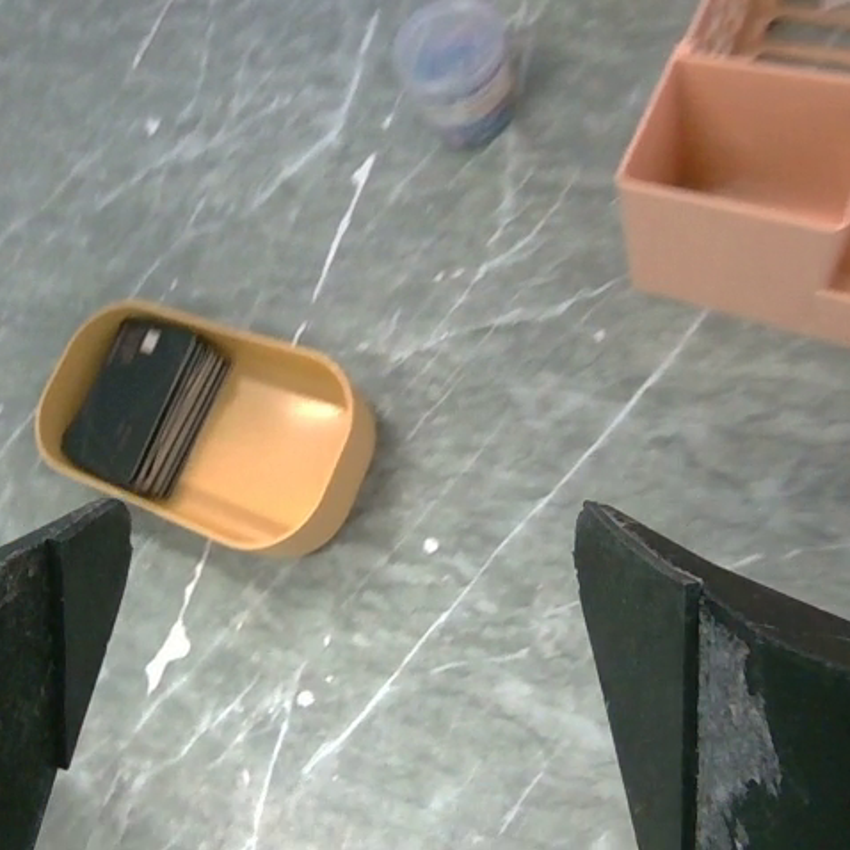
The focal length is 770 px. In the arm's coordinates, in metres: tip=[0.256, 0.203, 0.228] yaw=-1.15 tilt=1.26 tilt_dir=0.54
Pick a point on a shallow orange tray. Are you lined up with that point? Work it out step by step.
Shallow orange tray: pixel (274, 472)
Going straight down, the gripper lands at: (537, 633)
Gap right in the picture ≈ -0.132 m
Gap up in the picture ≈ 0.087 m
Picture right, in the arm's axes = (cos(yaw), sin(yaw)) = (cos(-1.15), sin(-1.15)) = (0.408, -0.913)
Picture up, in the arm's axes = (-sin(yaw), cos(yaw)) = (0.913, 0.408)
Move = gap right · picture right + gap up · picture up = -0.132 · (0.408, -0.913) + 0.087 · (0.913, 0.408) = (0.026, 0.156) m
Goal = tip + move = (0.256, 0.203) + (0.026, 0.156) = (0.282, 0.359) m
Distance to move = √(0.026² + 0.156²) = 0.158 m
Lined up (within 0.02 m)? 0.158 ≥ 0.02, so no
